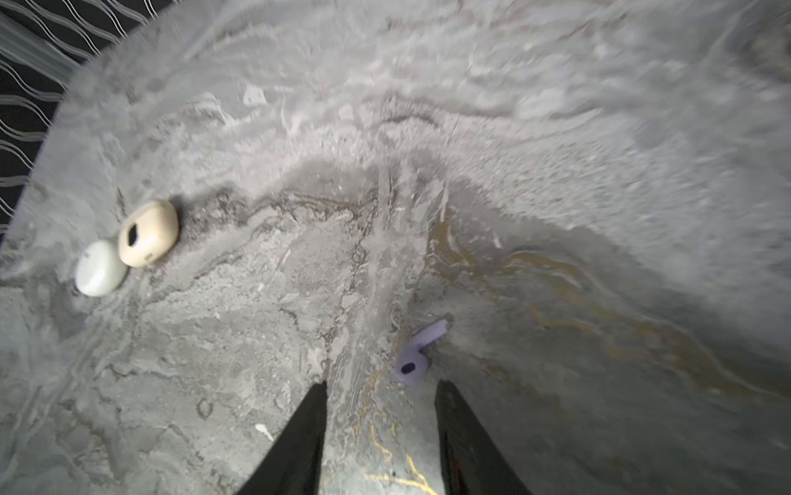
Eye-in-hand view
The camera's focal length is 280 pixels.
Project the fingertip-to-beige case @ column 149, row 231 vector onto the approach axis: how long is it? Roughly is fine.
Answer:
Roughly 0.14 meters.
left or right of the gripper, the beige case?
Answer:
Left, as far as I can tell.
